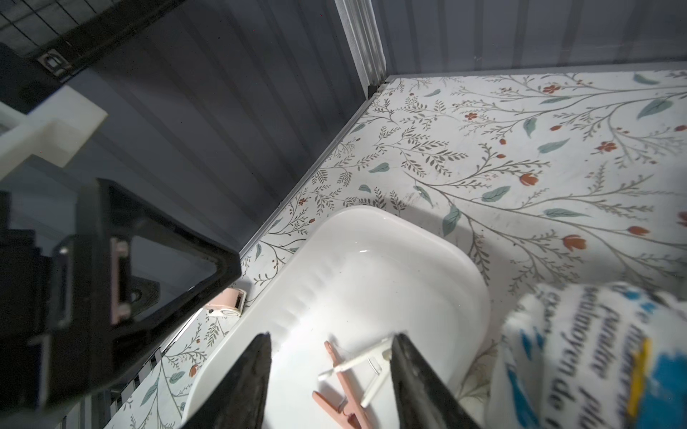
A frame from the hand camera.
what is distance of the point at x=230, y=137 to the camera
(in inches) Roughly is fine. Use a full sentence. The photo places the point at x=230, y=137 at a depth of 15 inches.
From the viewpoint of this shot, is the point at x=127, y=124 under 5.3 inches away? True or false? False.
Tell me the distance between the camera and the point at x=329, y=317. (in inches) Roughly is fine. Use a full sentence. Measured from the camera, the point at x=329, y=317 is 10 inches away.
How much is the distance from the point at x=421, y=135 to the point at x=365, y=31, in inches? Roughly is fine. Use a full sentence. The point at x=421, y=135 and the point at x=365, y=31 sit about 10 inches from each other.
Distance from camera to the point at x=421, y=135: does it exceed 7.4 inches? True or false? True.
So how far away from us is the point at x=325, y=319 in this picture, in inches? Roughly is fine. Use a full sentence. The range from the camera to the point at x=325, y=319 is 10 inches.
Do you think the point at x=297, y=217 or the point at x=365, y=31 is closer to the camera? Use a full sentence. The point at x=297, y=217 and the point at x=365, y=31 differ in depth, and the closer of them is the point at x=297, y=217.
